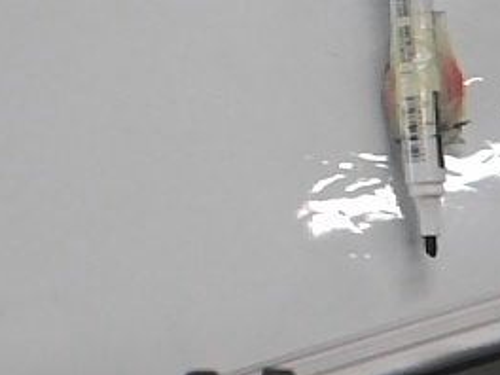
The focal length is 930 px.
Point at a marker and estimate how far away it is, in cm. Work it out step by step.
Pixel: (415, 72)
Opposite edges: (388, 68), (437, 66)
Size in the image = sqrt((437 - 388)^2 + (68 - 66)^2) = 49 px
Real size: about 1.8 cm
Distance from the camera = focal length * real size / size in the image = 930 * 1.8 / 49 = 34.2 cm
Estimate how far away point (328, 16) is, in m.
0.36
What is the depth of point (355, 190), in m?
0.35
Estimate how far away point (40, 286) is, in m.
0.35
